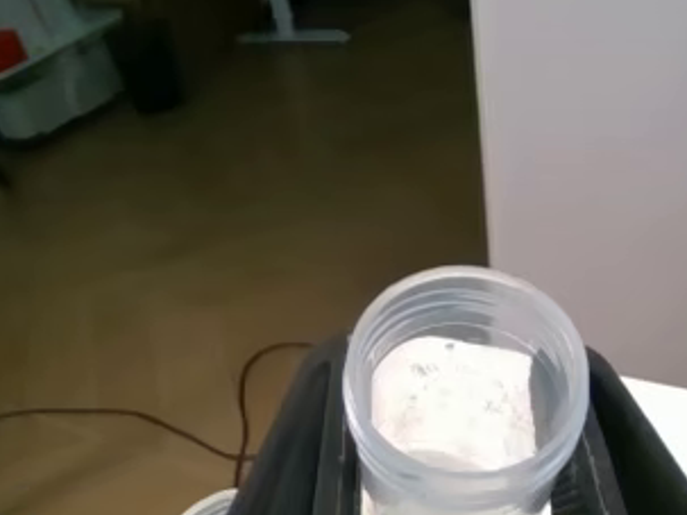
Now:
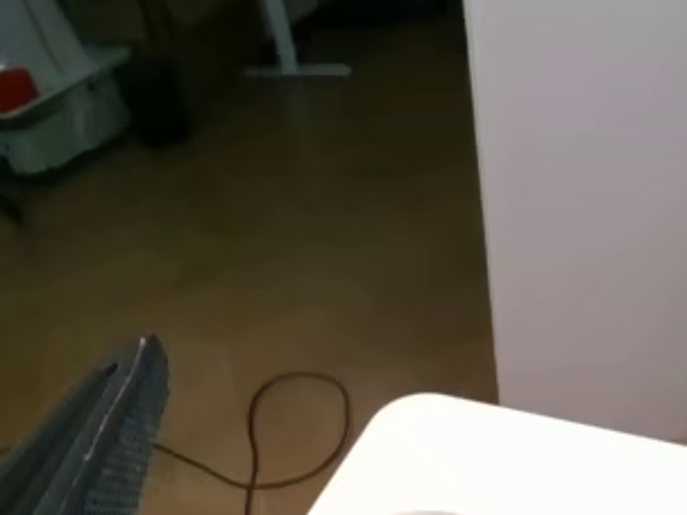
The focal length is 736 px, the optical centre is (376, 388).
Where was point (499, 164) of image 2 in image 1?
[500, 120]
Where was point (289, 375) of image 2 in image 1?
[280, 346]
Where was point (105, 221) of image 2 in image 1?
[95, 188]
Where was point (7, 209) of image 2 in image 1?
out of view
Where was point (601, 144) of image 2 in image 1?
[608, 100]
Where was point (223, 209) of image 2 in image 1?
[215, 177]
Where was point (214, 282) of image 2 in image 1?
[205, 251]
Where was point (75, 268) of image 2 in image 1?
[64, 236]
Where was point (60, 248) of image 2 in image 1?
[48, 215]
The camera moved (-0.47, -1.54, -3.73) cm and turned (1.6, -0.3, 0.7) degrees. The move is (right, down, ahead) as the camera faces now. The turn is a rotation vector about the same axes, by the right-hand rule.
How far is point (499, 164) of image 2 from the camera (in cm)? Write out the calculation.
Match in image 1: (500, 120)
Lens distortion: small
Corrected for the turn = (500, 120) rotated by (-1.6, 0.3, -0.7) degrees = (500, 141)
Shift in y = 141 − 164 = -23 px
Pixels from centre = 141 − 388 = -247 px
Depth = (focal length × move down − pixels from centre × move ahead) / shift = (736 × (-1.54) − (-247) × (-3.73)) / (-23) = (-1133.44 − 921.31) / (-23) = -2054.75 / (-23) = 89.3 cm
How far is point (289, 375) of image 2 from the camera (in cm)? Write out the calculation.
Match in image 1: (280, 346)
Lens distortion: small
Corrected for the turn = (280, 346) rotated by (-1.6, 0.3, -0.7) degrees = (284, 368)
Shift in y = 368 − 375 = -7 px, too small to triangulate
Depth by eye ≈ 164.9 cm
